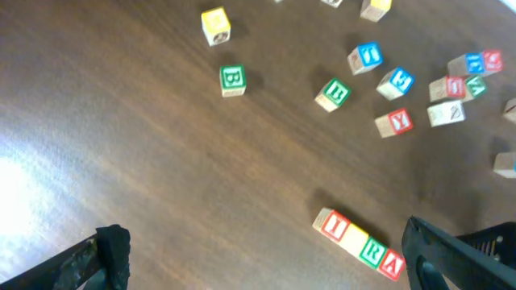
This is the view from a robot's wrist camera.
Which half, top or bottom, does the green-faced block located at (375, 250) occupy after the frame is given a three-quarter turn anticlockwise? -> Bottom.
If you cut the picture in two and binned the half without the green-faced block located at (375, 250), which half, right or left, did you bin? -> Left.
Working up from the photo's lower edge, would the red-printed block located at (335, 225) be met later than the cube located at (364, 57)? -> No.
